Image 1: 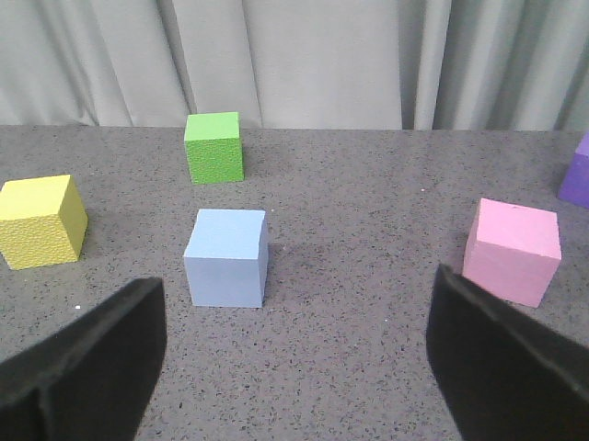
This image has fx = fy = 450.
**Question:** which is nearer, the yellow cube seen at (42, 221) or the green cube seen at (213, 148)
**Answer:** The yellow cube

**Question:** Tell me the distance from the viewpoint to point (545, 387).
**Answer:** 7.0 centimeters

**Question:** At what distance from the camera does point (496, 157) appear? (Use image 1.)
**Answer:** 57.3 centimeters

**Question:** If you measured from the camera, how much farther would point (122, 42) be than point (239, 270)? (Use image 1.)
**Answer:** 20.6 centimeters

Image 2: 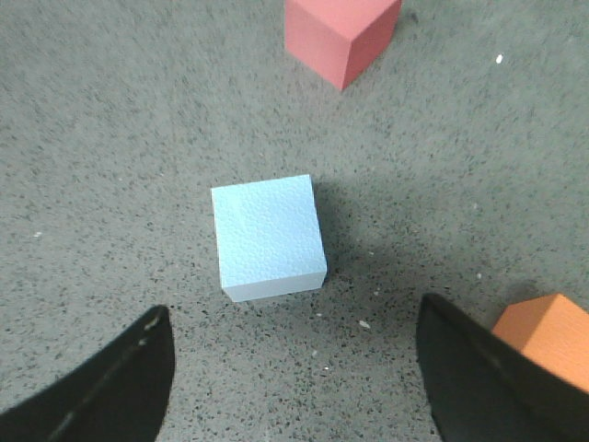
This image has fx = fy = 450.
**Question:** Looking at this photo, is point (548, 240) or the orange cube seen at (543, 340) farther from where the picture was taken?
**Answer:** Point (548, 240)

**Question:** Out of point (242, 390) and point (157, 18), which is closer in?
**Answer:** Point (242, 390)

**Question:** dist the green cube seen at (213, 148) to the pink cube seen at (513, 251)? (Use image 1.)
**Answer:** 31.8 centimeters

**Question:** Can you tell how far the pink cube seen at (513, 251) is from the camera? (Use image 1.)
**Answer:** 36.0 centimeters

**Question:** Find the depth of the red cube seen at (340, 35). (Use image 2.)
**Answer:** 31.0 centimeters

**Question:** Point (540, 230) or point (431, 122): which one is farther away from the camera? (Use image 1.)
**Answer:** Point (431, 122)

